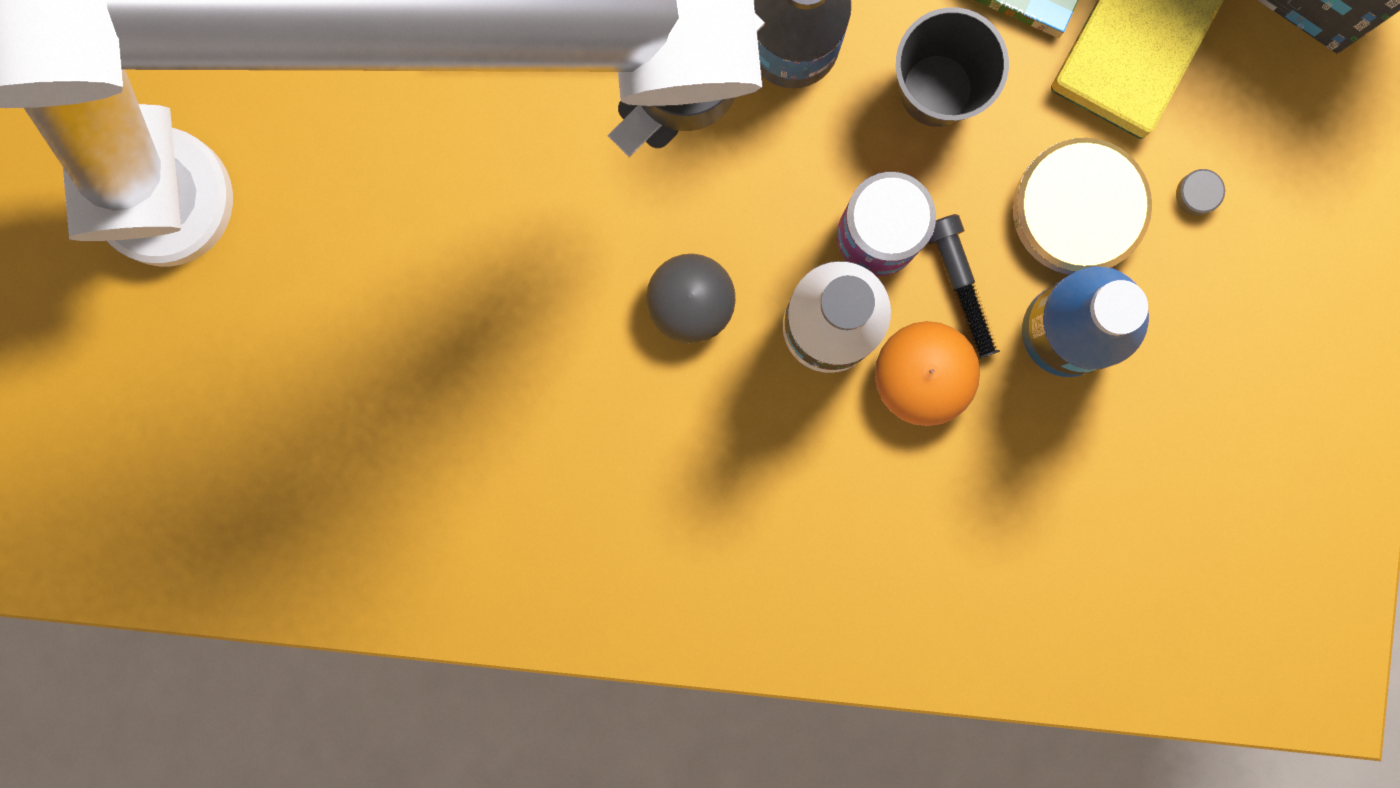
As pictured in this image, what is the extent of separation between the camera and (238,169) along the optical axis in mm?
1863

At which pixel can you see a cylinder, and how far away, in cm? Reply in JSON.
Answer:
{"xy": [1200, 192], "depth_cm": 183.9}

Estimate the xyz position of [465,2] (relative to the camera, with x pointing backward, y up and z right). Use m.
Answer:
(-1.257, 0.169, -0.101)

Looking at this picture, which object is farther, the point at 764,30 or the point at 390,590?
the point at 390,590

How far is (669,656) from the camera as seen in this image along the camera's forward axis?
1.852 meters

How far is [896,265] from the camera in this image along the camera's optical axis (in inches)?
69.90

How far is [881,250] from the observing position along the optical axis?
5.665 ft

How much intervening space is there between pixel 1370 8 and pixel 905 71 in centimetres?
28.9

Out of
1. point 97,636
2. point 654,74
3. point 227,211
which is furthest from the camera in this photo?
point 97,636

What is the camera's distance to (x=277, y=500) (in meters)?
1.855

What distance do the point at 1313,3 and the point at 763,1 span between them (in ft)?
1.155

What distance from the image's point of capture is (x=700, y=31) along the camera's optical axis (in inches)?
52.05

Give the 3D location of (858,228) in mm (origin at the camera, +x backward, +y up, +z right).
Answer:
(-1727, 98, 94)

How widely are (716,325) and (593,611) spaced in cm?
20.1

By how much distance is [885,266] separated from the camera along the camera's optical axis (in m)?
1.774

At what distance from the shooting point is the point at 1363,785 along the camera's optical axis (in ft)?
8.574

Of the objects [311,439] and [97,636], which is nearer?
[311,439]

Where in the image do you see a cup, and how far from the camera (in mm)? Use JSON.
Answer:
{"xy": [950, 66], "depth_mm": 1861}

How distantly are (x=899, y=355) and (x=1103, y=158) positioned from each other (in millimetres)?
181
